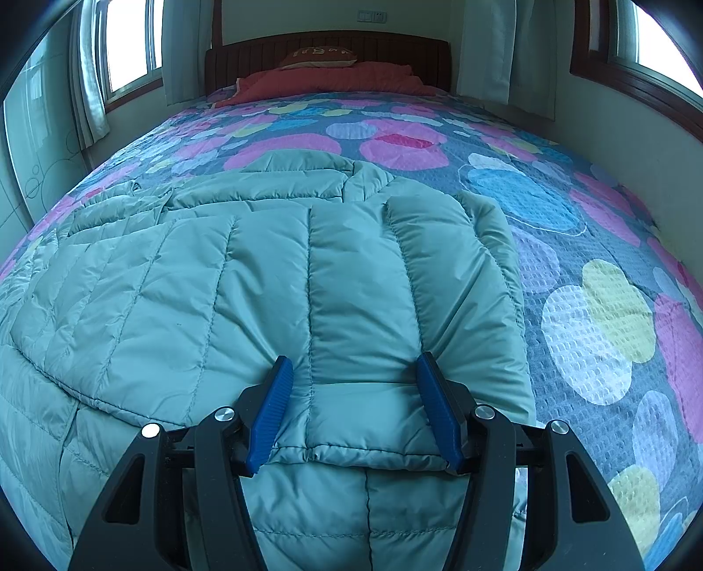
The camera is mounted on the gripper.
The scene depth at the sleeve @ (364,307) is 12.4 centimeters.
The scene depth at the point at (350,310) is 12.4 centimeters.
In camera coordinates, the point at (345,92) has a depth of 85.8 centimeters.
The camera sees the point at (237,175) at a depth of 21.1 centimeters.
The point at (343,504) has a depth from the camera of 6.7 centimeters.
The scene depth at the point at (464,367) is 10.3 centimeters.
The z-distance from the camera to the point at (253,457) is 6.1 centimeters.
